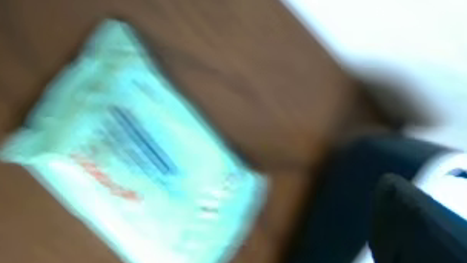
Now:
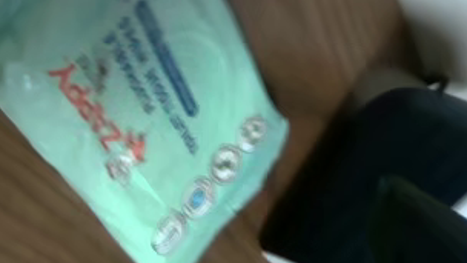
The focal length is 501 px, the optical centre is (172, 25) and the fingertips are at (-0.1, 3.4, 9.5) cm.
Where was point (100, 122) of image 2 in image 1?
[107, 185]
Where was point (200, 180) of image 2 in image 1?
[189, 221]
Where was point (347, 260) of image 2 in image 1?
out of view
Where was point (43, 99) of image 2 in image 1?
[68, 173]
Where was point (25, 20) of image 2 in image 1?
[49, 128]
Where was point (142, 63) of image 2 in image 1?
[122, 144]
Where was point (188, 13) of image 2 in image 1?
[153, 108]
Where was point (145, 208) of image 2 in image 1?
[151, 244]
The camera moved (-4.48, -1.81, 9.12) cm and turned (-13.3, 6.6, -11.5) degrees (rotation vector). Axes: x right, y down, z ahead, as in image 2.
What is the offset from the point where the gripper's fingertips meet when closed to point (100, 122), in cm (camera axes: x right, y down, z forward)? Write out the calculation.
In image 1: (107, 185)
Lens distortion: small
With the camera's turn undone = (107, 185) rotated by (13.3, -6.6, 11.5) degrees = (32, 45)
Disparity in y = 45 - 122 = -77 px
Pixels from centre = 45 - 25 = 20 px
Depth = (focal length * move down - pixels from centre * move ahead) / disparity = (501 * (-1.81) - 20 * 9.12) / (-77) = (-906.81 - 182.4) / (-77) = -1089.21 / (-77) = 14.1 cm
Right of the camera = (x - centre x) * depth / focal length = (100 - 172) * 14.1 / 501 = -2.0 cm
Down from the camera = (y - centre y) * depth / focal length = (122 - 25) * 14.1 / 501 = 2.7 cm
From the fingertips = (right, down, depth) - fingertips = (-2.0, 2.7, 14.1) - (-0.1, 3.4, 9.5) = (-1.9, -0.7, 4.6) cm
If I closed now, would that point be between the fingertips? no
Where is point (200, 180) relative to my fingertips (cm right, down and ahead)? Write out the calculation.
In image 1: (189, 221)
Lens distortion: small
With the camera's turn undone = (189, 221) rotated by (13.3, -6.6, 11.5) degrees = (106, 91)
Disparity in x = 106 - 200 = -94 px
Pixels from centre = 106 - 172 = -66 px
Depth = (focal length * move right - pixels from centre * move ahead) / disparity = (501 * (-4.48) - (-66) * 9.12) / (-94) = (-2244.48 - (-601.92)) / (-94) = -1642.56 / (-94) = 17.5 cm
Right of the camera = (x - centre x) * depth / focal length = (200 - 172) * 17.5 / 501 = 1.0 cm
Down from the camera = (y - centre y) * depth / focal length = (180 - 25) * 17.5 / 501 = 5.4 cm
From the fingertips = (right, down, depth) - fingertips = (1.0, 5.4, 17.5) - (-0.1, 3.4, 9.5) = (1.1, 2.0, 8.0) cm
If I closed now, would that point be between the fingertips? no
